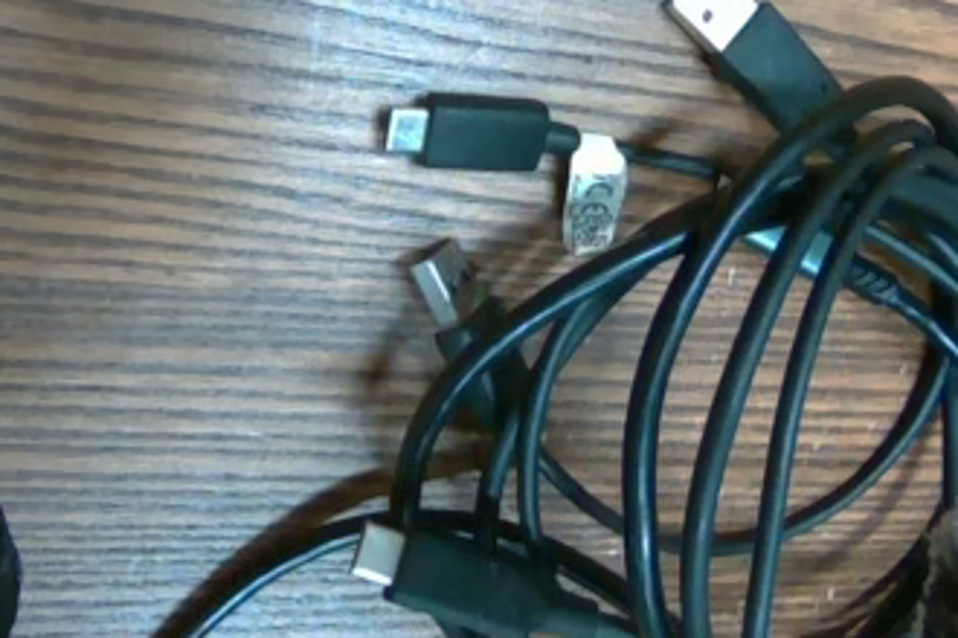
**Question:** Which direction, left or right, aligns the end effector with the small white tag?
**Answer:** right

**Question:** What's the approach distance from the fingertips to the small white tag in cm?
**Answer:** 8.2 cm

